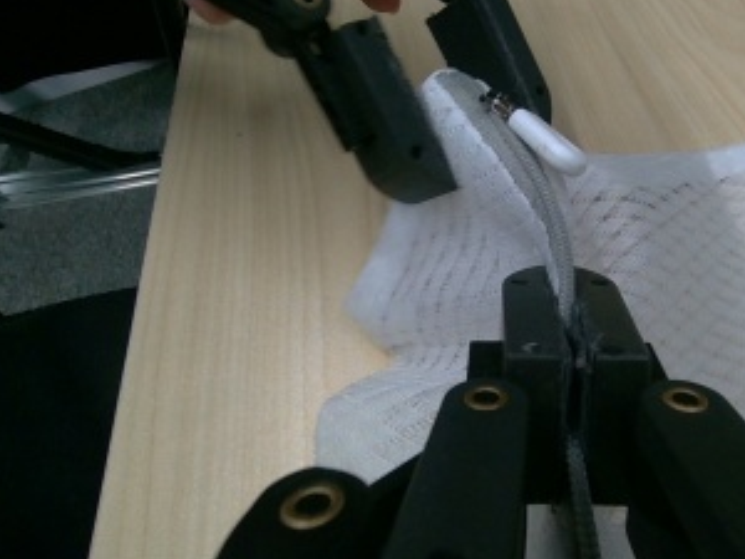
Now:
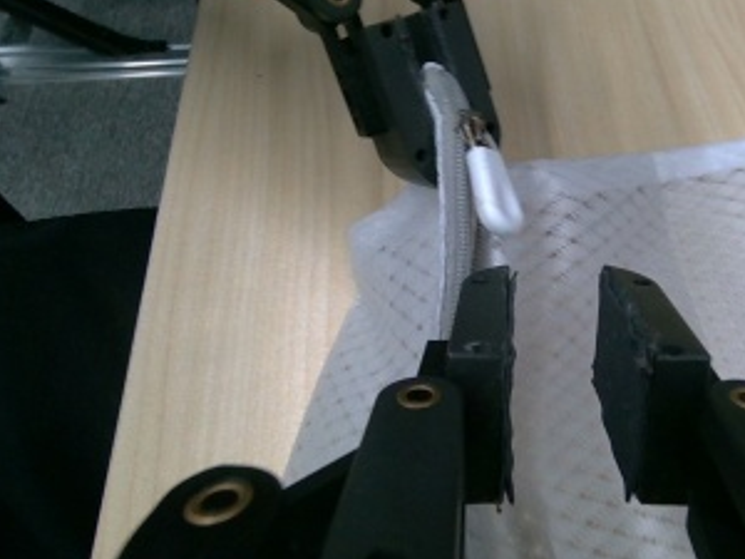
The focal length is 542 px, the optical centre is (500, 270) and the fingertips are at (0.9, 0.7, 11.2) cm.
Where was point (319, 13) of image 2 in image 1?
[288, 21]
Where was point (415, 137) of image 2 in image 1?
[408, 134]
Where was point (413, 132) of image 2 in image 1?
[405, 129]
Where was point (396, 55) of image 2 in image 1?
[375, 52]
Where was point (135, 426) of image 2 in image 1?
[118, 501]
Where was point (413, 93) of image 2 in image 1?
[398, 88]
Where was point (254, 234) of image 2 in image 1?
[241, 285]
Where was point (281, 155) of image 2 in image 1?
[266, 204]
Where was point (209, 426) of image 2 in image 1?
[201, 491]
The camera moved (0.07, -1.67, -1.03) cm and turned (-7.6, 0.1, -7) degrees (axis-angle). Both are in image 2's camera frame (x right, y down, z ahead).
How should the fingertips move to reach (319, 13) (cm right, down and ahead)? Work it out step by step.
Match in image 1: (288, 21)
Lens distortion: small
With the camera's turn undone = (288, 21) rotated by (7.6, -0.1, 7) degrees = (309, -99)
Shift in y = -99 - 13 = -112 px
Pixels from centre = -99 - 270 = -369 px
Depth = (focal length * move down - pixels from centre * move ahead) / shift = (542 * (-1.67) - (-369) * (-1.03)) / (-112) = (-905.14 - 380.07) / (-112) = -1285.21 / (-112) = 11.5 cm
Right of the camera = (x - centre x) * depth / focal length = (319 - 500) * 11.5 / 542 = -3.8 cm
Down from the camera = (y - centre y) * depth / focal length = (13 - 270) * 11.5 / 542 = -5.5 cm
From the fingertips = (right, down, depth) - fingertips = (-3.8, -5.5, 11.5) - (0.9, 0.7, 11.2) = (-4.7, -6.2, 0.3) cm
Between the fingers? no
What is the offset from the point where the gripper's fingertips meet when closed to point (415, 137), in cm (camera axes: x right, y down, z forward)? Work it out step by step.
Match in image 1: (408, 134)
Lens distortion: small
With the camera's turn undone = (408, 134) rotated by (7.6, -0.1, 7) degrees = (425, 44)
Shift in y = 44 - 137 = -93 px
Pixels from centre = 44 - 270 = -226 px
Depth = (focal length * move down - pixels from centre * move ahead) / shift = (542 * (-1.67) - (-226) * (-1.03)) / (-93) = (-905.14 - 232.78) / (-93) = -1137.92 / (-93) = 12.2 cm
Right of the camera = (x - centre x) * depth / focal length = (415 - 500) * 12.2 / 542 = -1.9 cm
Down from the camera = (y - centre y) * depth / focal length = (137 - 270) * 12.2 / 542 = -3.0 cm
From the fingertips = (right, down, depth) - fingertips = (-1.9, -3.0, 12.2) - (0.9, 0.7, 11.2) = (-2.8, -3.7, 1.0) cm
Between the fingers? no
